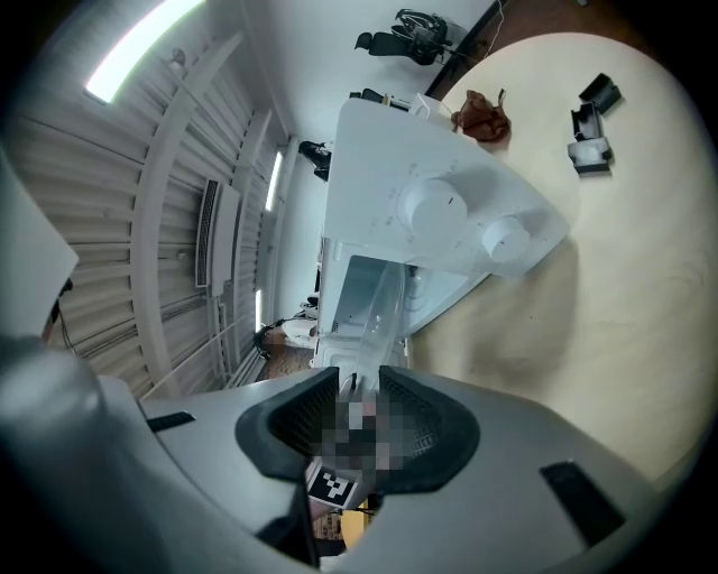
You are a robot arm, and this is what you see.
Is the separation between the spot at pixel [229, 188] and the camera under 800 mm?
Options: No | Yes
No
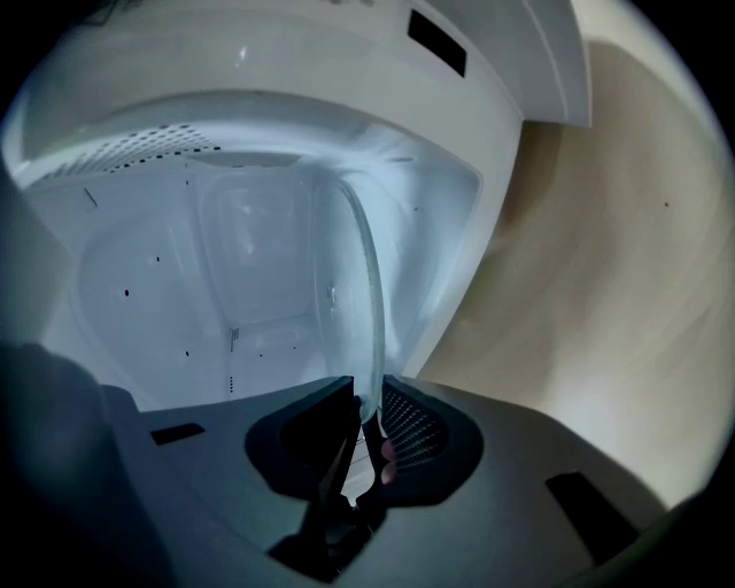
Is the separation between the spot at pixel [317, 366] and the camera under 660 mm?
Options: Yes | No
Yes
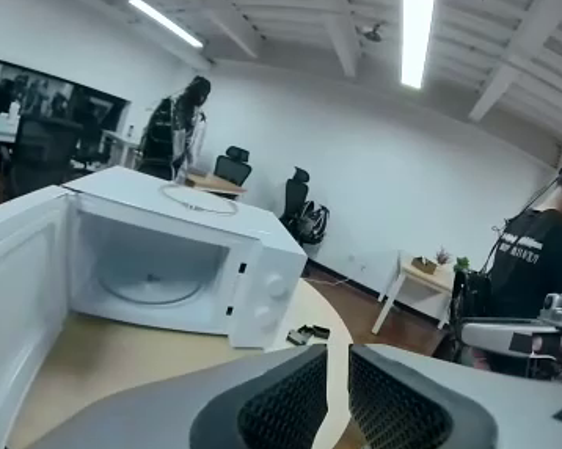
Is the separation between the spot at pixel [402, 250] and the camera under 7000 mm?
Options: No | Yes
Yes
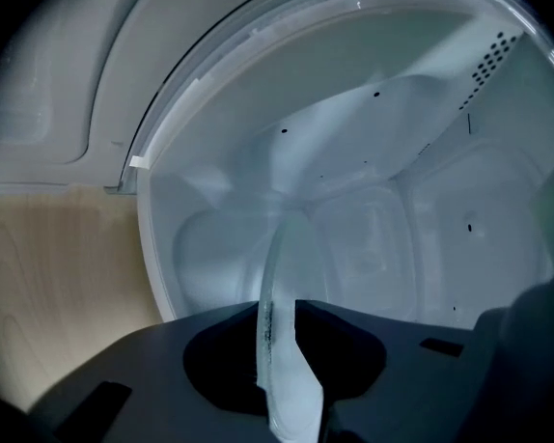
Is the separation between the spot at pixel [320, 198] and the camera under 160 mm?
Options: No | Yes
No
